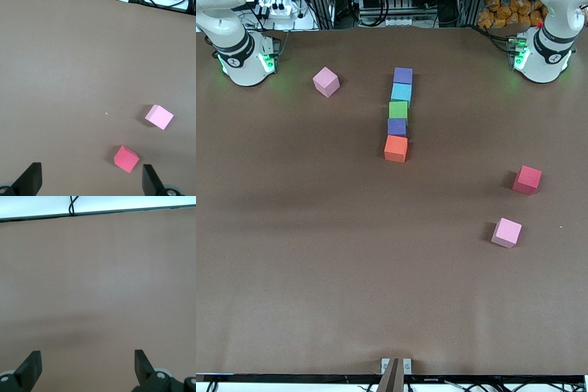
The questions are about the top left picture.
<question>What's the approach distance from the fingertips to the matte red cube at (x=126, y=159)? Use centimetres. Answer in a sentence.</question>
<answer>Counting only the direction the gripper points, the matte red cube at (x=126, y=159) is ahead of the jaw tips by 40.3 centimetres.</answer>
<question>Exercise: find the lateral displacement from the fingertips to the matte red cube at (x=126, y=159). Use centimetres. Answer in a sentence.</question>
<answer>The arm's lateral step to align the jaws with the matte red cube at (x=126, y=159) is 8.8 centimetres right.</answer>
